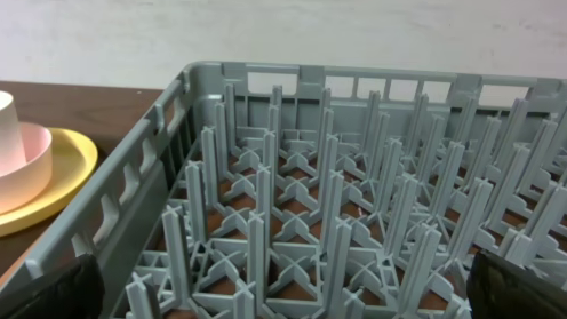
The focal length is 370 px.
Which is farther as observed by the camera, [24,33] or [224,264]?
[24,33]

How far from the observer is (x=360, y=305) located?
0.18 metres

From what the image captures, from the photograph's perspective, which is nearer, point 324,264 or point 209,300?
point 209,300

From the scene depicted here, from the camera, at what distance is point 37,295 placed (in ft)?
0.24

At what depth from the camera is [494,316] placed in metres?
0.09

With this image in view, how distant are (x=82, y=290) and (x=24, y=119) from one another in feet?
1.78

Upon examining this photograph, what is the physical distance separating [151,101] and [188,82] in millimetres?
188

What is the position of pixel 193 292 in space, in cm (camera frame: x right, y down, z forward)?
(-6.4, 9.4, 26.3)

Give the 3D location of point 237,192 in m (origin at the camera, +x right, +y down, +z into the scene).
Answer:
(-0.046, 0.033, 0.370)

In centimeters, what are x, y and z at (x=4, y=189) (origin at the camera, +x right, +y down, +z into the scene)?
(-24.7, 2.6, 32.1)

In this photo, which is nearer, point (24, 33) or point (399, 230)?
point (399, 230)

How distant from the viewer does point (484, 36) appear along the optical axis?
0.53 meters

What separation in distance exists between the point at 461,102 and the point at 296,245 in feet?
0.94

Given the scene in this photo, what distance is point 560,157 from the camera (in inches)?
16.97

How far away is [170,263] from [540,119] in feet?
1.46

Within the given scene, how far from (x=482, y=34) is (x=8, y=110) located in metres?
0.60

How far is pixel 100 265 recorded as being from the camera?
9.16 inches

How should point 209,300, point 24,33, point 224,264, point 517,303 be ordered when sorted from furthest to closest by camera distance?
1. point 24,33
2. point 224,264
3. point 209,300
4. point 517,303

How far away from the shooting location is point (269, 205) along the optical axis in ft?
0.98

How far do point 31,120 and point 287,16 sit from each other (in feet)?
1.29

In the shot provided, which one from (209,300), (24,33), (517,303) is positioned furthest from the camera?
(24,33)

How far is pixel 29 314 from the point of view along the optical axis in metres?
0.07

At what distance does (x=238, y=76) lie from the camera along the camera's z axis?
1.457 ft
